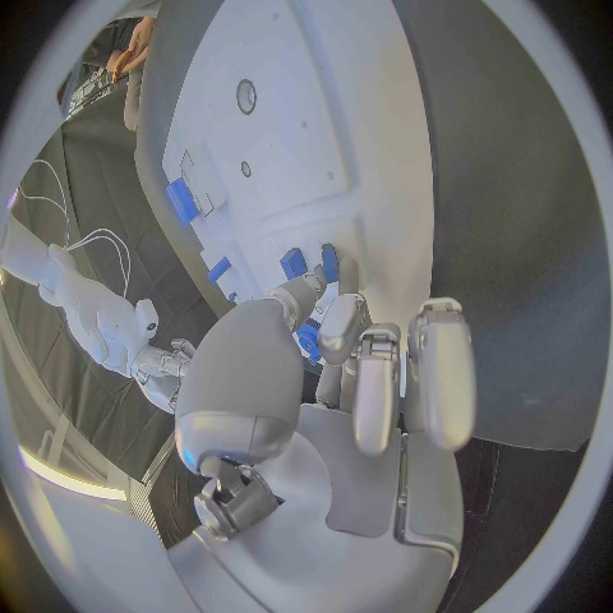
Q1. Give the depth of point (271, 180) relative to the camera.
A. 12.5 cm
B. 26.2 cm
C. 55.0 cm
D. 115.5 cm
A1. A.

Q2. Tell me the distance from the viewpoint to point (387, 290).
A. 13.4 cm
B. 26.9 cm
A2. A.

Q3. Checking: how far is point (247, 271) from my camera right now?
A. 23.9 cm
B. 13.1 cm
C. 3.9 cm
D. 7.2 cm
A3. A.

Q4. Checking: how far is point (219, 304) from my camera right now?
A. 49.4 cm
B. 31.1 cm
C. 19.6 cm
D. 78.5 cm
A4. A.

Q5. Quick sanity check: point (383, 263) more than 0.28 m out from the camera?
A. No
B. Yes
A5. A.

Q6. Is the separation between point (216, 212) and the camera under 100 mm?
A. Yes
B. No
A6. B.

